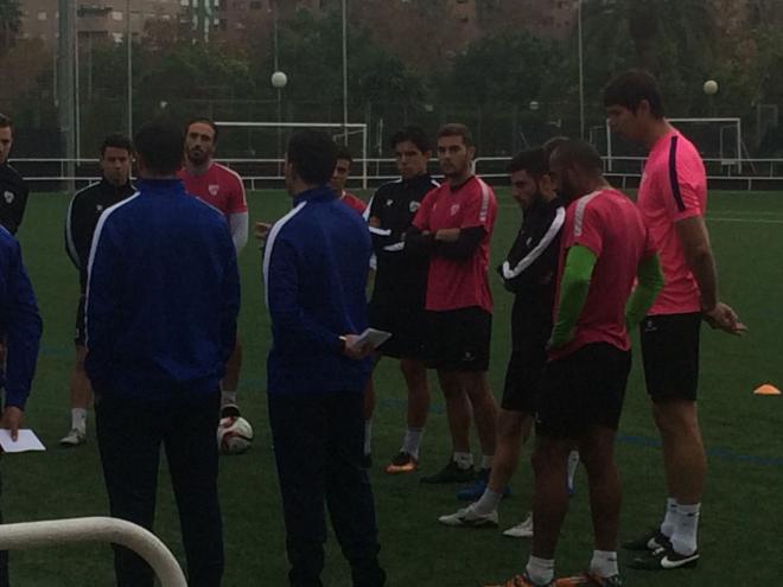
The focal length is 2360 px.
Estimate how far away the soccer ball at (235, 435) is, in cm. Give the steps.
Edge pixels: (236, 417), (236, 454)
True size ≈ 21.7 cm
Size in the image = 454 − 417 = 37 px
Depth = focal length × true size / size in the image = 2360 × 21.7 / 37 = 1384.1 cm
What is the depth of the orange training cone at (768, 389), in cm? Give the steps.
Edge pixels: (753, 392), (782, 392)
True size ≈ 22.2 cm
Size in the image = 782 − 753 = 29 px
Depth = focal length × true size / size in the image = 2360 × 22.2 / 29 = 1806.6 cm
